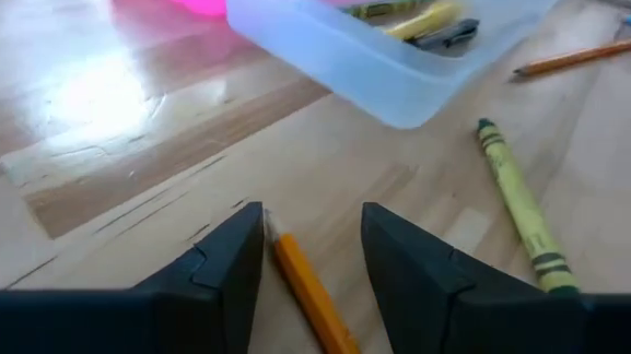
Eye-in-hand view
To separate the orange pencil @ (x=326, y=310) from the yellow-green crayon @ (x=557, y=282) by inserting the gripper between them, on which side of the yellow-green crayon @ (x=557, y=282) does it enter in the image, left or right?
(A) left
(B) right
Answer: (A) left
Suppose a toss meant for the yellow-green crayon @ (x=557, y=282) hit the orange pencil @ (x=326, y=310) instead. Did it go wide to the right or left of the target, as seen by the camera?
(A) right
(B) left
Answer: (B) left
